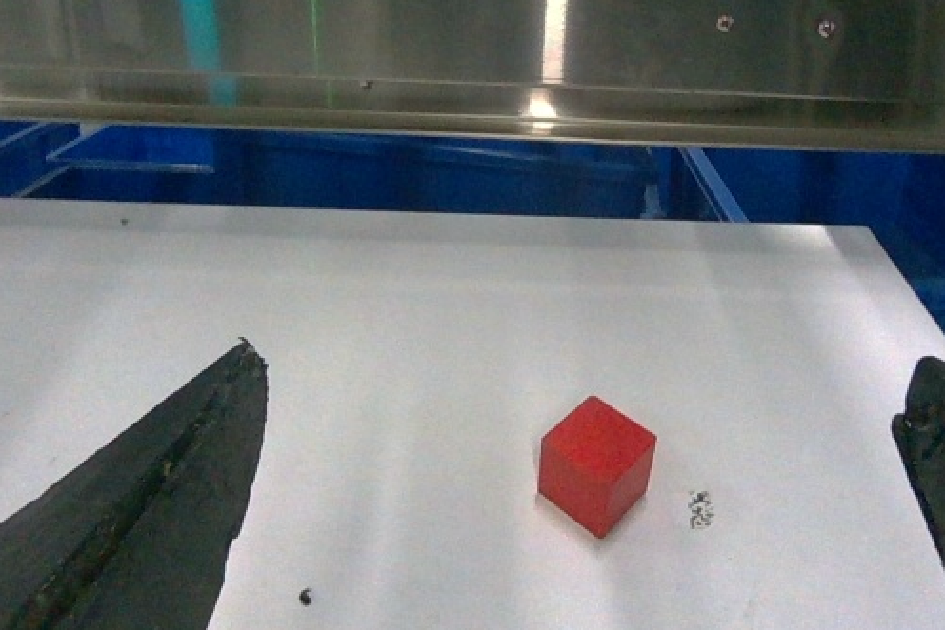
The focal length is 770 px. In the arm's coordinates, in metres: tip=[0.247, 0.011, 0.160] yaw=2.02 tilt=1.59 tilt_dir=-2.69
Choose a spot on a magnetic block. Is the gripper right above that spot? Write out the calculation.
Magnetic block: pixel (595, 465)
Spot straight below the gripper: below the picture
Gap right in the picture ≈ 0.026 m
Gap up in the picture ≈ 0.142 m
Picture right, in the arm's axes = (cos(yaw), sin(yaw)) = (cos(2.02), sin(2.02)) = (-0.434, 0.901)
Picture up, in the arm's axes = (-sin(yaw), cos(yaw)) = (-0.901, -0.434)
Move = gap right × picture right + gap up × picture up = 0.026 × (-0.434, 0.901) + 0.142 × (-0.901, -0.434) = (-0.139, -0.038) m
New position = tip + move = (0.247, 0.011) + (-0.139, -0.038) = (0.108, -0.027) m
Length of the move = √((-0.139)² + (-0.038)²) = 0.144 m
Lined up (within 0.02 m)? 0.144 ≥ 0.02, so no
